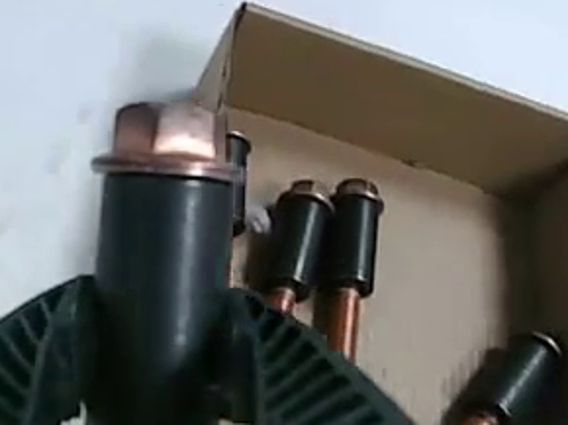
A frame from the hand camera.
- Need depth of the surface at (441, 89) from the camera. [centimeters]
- About 33.3 centimeters.
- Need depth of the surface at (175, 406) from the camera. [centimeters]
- About 12.0 centimeters.
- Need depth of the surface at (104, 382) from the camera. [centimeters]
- About 12.1 centimeters.
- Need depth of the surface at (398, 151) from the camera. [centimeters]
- About 35.7 centimeters.
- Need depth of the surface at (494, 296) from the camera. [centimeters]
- About 34.5 centimeters.
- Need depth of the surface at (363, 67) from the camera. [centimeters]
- About 32.6 centimeters.
